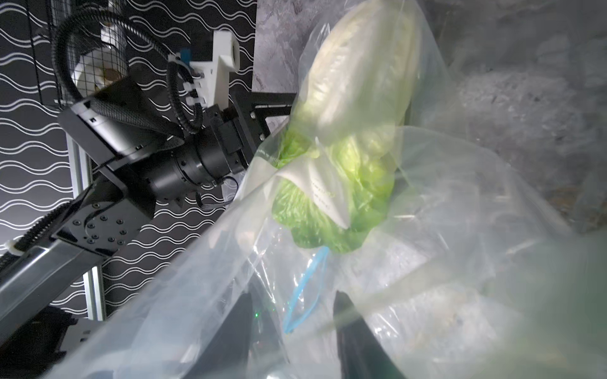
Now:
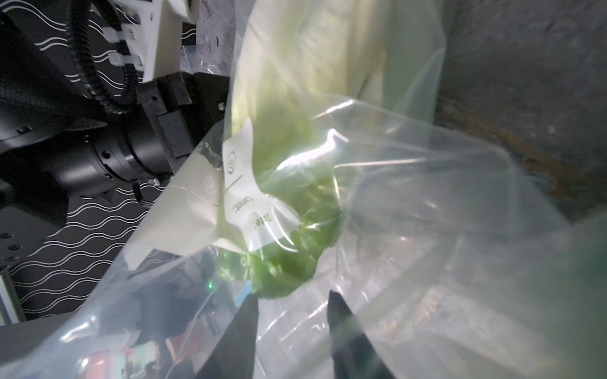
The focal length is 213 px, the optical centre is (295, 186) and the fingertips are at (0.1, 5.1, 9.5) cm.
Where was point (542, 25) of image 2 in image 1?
[488, 98]
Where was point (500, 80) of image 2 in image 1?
[469, 133]
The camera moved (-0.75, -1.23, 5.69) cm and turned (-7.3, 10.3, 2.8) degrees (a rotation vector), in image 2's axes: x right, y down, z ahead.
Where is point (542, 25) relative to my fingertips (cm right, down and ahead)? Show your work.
Same point in image 1: (488, 98)
Lens distortion: small
With the camera's turn undone = (488, 98) rotated by (7.3, -10.3, -2.8) degrees = (432, 71)
Shift in x = 432 - 542 = -110 px
Pixels from centre = 432 - 295 = 137 px
Depth = (focal length × move right - pixels from centre × move ahead) / shift = (213 × (-0.75) - 137 × 5.69) / (-110) = (-159.75 - 779.53) / (-110) = -939.28 / (-110) = 8.5 cm
Right of the camera ≈ 9.9 cm
Down from the camera ≈ -6.0 cm
From the fingertips = (right, down, depth) - fingertips = (9.9, -6.0, 8.5) - (0.1, 5.1, 9.5) = (9.8, -11.1, -1.0) cm
Between the fingers? no
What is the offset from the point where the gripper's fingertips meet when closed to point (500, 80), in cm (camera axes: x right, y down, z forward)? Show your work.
Same point in image 1: (469, 133)
Lens distortion: small
With the camera's turn undone = (469, 133) rotated by (7.3, -10.3, -2.8) degrees = (415, 104)
Shift in x = 415 - 500 = -85 px
Pixels from centre = 415 - 295 = 120 px
Depth = (focal length × move right - pixels from centre × move ahead) / shift = (213 × (-0.75) - 120 × 5.69) / (-85) = (-159.75 - 682.8) / (-85) = -842.55 / (-85) = 9.9 cm
Right of the camera ≈ 9.6 cm
Down from the camera ≈ -4.6 cm
From the fingertips = (right, down, depth) - fingertips = (9.6, -4.6, 9.9) - (0.1, 5.1, 9.5) = (9.5, -9.7, 0.4) cm
Between the fingers? no
